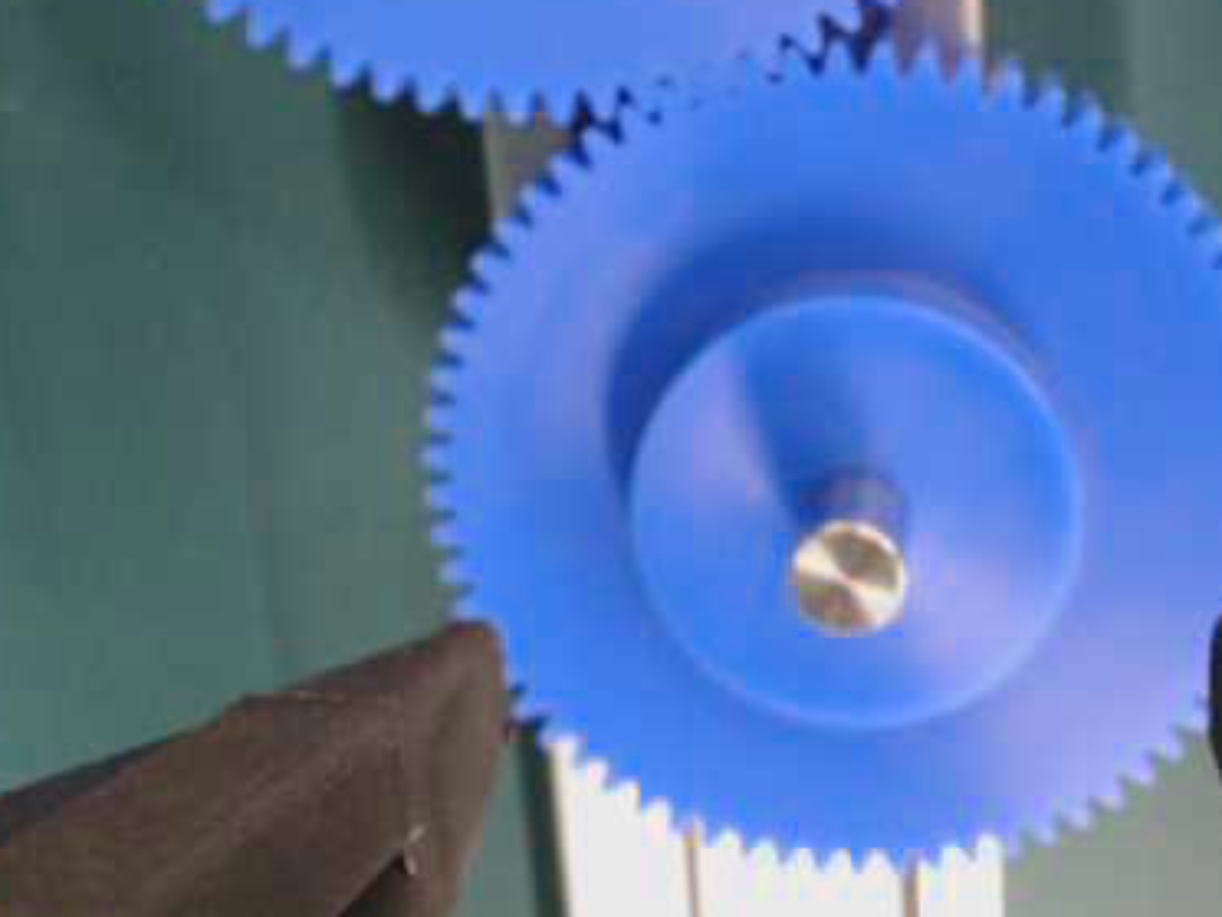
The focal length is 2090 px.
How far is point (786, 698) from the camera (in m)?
0.241
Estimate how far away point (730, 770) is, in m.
0.256
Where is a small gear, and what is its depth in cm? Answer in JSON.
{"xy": [865, 451], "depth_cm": 23.0}
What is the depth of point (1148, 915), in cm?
32.3
